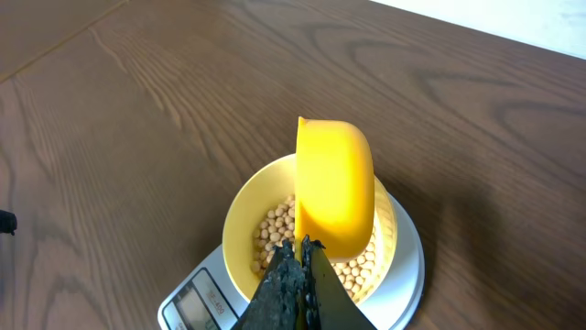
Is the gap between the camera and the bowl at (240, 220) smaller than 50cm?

yes

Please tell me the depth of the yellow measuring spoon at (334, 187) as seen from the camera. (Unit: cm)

11.0cm

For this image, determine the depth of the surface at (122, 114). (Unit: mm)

466mm

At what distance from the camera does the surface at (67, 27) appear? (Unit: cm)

66.9cm

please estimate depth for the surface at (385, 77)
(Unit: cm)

36.7cm

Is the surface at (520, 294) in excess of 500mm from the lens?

no

